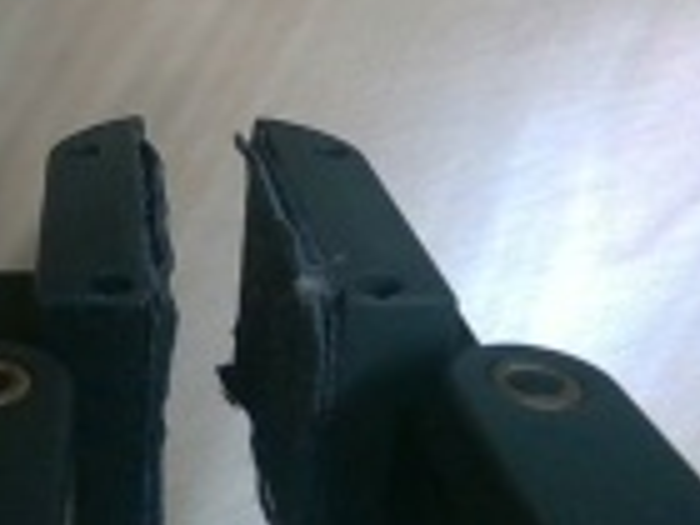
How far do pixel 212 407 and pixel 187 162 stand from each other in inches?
1.32

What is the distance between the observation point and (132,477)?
3.14 inches

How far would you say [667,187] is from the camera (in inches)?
6.57

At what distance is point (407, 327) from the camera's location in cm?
7.9

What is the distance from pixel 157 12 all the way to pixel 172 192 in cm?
2.7

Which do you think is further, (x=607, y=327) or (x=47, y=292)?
(x=607, y=327)

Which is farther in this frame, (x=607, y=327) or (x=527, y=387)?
(x=607, y=327)

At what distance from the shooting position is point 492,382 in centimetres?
7.6

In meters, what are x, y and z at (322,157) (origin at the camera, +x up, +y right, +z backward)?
(0.009, -0.003, -0.097)

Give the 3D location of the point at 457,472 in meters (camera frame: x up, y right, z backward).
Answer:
(-0.013, 0.006, -0.072)

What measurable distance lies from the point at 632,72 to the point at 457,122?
0.091 ft

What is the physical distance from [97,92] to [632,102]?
7.7cm

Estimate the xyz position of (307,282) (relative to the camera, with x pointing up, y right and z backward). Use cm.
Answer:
(-0.1, -0.3, -8.0)

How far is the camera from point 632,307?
0.16 metres

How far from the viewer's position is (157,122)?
149mm

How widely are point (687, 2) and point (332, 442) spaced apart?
0.12 metres

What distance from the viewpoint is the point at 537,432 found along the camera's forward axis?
7.2 centimetres

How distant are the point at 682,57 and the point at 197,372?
85 millimetres

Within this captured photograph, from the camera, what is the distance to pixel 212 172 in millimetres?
150

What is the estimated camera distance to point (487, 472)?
6.9 cm

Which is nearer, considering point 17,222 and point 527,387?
point 527,387
